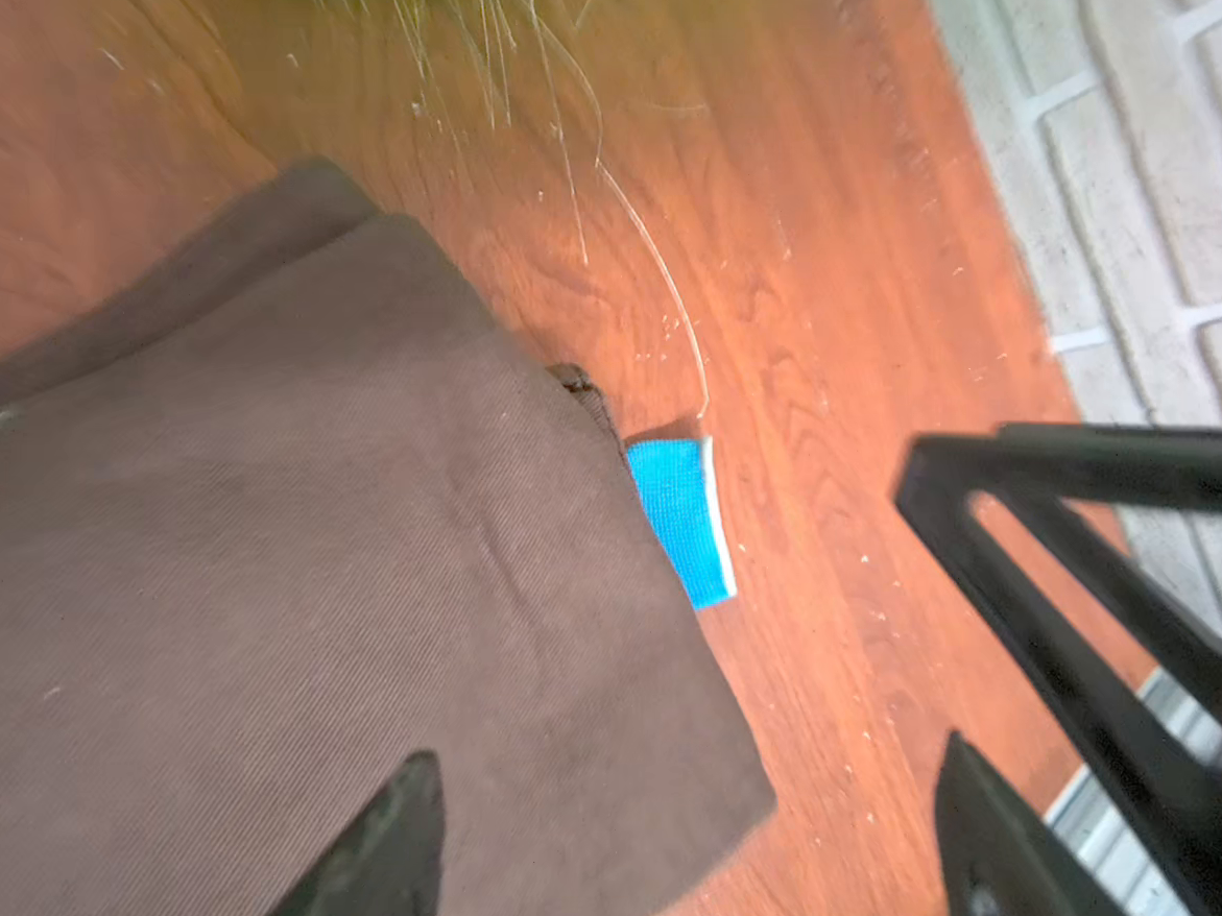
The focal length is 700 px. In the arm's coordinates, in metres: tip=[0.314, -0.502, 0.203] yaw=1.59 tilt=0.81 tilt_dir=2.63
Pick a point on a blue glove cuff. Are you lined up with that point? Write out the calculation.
Blue glove cuff: at (681, 519)
Going straight down, the gripper lands at: (468, 645)
Offset right in the picture ≈ 0.092 m
Offset up in the picture ≈ 0.037 m
Picture right, in the arm's axes = (cos(yaw), sin(yaw)) = (cos(1.59), sin(1.59)) = (-0.019, 1.000)
Picture up, in the arm's axes = (-sin(yaw), cos(yaw)) = (-1.000, -0.019)
Move = offset right * picture right + offset up * picture up = 0.092 * (-0.019, 1.000) + 0.037 * (-1.000, -0.019) = (-0.039, 0.091) m
Goal = tip + move = (0.314, -0.502) + (-0.039, 0.091) = (0.275, -0.411) m
Distance to move = sqrt((-0.039)^2 + 0.091^2) = 0.099 m
Lined up (within 0.02 m)? 0.099 >= 0.02, so no
